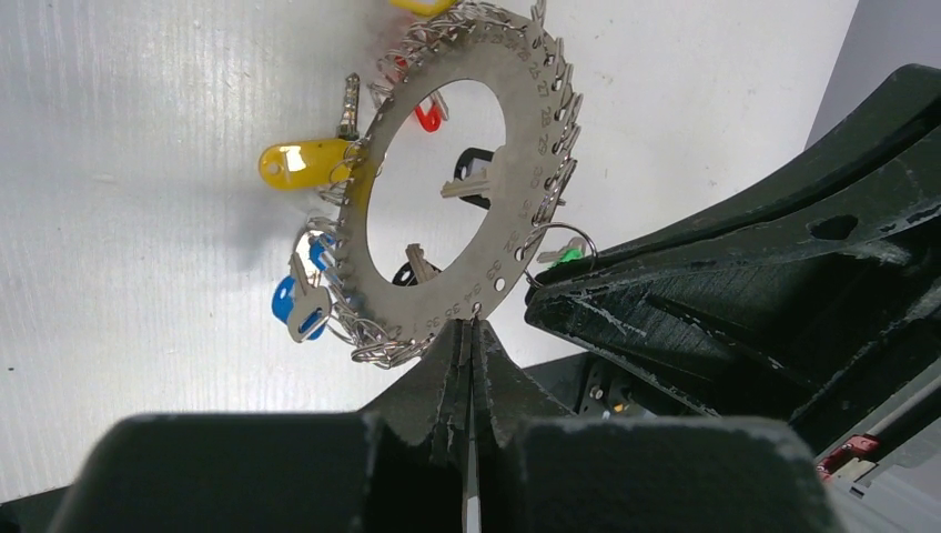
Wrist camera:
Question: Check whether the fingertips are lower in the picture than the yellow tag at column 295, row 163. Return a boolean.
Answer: True

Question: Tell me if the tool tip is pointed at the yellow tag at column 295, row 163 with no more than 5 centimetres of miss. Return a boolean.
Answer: False

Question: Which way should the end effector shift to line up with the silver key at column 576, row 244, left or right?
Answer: right

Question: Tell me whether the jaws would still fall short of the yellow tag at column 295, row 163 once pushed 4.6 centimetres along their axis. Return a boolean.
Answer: True

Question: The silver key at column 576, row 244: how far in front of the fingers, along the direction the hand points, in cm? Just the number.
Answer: 18.9

